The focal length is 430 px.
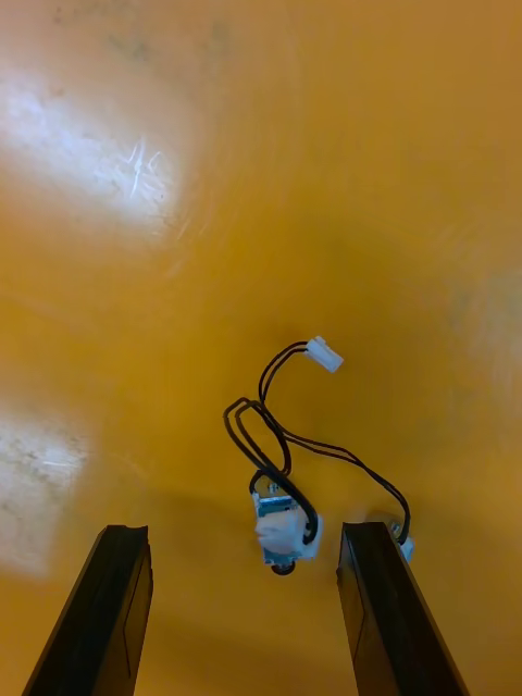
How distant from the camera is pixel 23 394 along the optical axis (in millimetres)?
113

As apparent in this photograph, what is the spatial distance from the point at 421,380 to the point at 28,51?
0.12m

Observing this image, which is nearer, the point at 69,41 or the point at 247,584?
the point at 69,41

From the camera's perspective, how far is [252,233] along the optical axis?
0.348 feet

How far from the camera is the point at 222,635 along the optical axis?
0.14 meters

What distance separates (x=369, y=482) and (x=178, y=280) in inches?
3.09

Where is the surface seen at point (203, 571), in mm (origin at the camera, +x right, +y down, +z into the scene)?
(-14, 71, 129)

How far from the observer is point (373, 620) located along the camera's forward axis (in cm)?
7.5

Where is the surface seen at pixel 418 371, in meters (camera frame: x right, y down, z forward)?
(0.046, 0.009, 0.116)

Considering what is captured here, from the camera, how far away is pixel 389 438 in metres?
0.12

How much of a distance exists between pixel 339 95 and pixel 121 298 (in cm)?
7.2

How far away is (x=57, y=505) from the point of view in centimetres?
12.2

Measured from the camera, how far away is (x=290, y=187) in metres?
0.10

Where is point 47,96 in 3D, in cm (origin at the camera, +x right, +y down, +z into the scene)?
(-4.7, -5.6, 9.7)

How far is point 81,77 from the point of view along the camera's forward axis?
9.7 cm

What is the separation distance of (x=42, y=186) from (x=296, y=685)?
0.17 metres

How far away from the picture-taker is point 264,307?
11.0 cm

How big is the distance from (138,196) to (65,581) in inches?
4.51

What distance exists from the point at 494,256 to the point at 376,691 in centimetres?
9.9

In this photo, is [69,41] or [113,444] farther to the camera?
[113,444]
